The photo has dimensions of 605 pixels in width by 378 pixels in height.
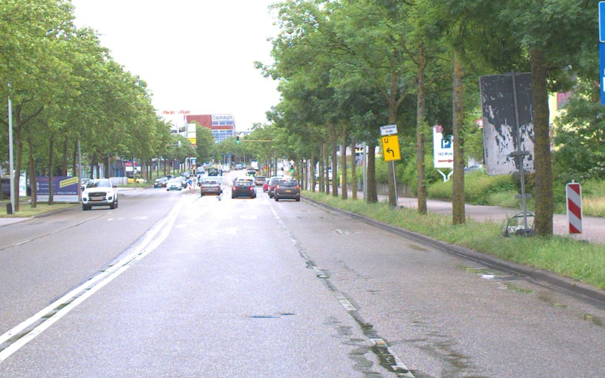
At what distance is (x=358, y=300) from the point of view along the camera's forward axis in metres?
18.7

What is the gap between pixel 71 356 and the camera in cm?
1251

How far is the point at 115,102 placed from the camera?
3051 inches

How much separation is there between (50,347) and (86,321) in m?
2.46

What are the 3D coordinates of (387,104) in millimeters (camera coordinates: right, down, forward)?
(3591, -3529, 62450)

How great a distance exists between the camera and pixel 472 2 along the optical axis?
81.4 feet

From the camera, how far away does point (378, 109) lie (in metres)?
62.5

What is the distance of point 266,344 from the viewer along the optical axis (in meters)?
13.5

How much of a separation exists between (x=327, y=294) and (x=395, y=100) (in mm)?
43362

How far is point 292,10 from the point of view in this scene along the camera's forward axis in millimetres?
53845

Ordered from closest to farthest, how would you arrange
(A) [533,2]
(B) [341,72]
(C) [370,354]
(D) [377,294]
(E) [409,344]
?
(C) [370,354] → (E) [409,344] → (D) [377,294] → (A) [533,2] → (B) [341,72]

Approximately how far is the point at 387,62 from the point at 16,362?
4466cm

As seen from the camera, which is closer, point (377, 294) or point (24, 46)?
point (377, 294)

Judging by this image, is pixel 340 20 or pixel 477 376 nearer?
pixel 477 376

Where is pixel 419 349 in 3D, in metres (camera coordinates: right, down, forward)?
(1.05, 1.43, 13.30)

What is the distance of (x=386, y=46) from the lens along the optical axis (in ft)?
170

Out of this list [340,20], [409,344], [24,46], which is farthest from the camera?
[340,20]

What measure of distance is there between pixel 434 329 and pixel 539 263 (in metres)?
9.83

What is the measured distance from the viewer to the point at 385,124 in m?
62.3

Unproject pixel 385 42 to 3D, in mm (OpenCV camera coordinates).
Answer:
(2903, -5104, 51991)

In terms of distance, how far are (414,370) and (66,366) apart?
2.79 metres

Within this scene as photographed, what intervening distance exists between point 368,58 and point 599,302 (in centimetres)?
3585

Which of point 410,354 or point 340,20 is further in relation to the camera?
point 340,20
